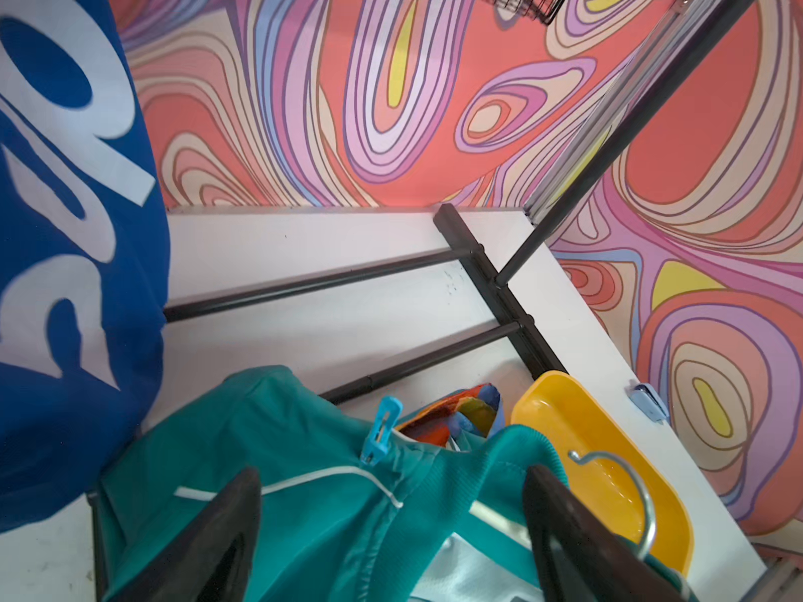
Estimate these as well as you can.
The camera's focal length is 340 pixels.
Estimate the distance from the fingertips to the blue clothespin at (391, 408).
roughly 8.2 cm
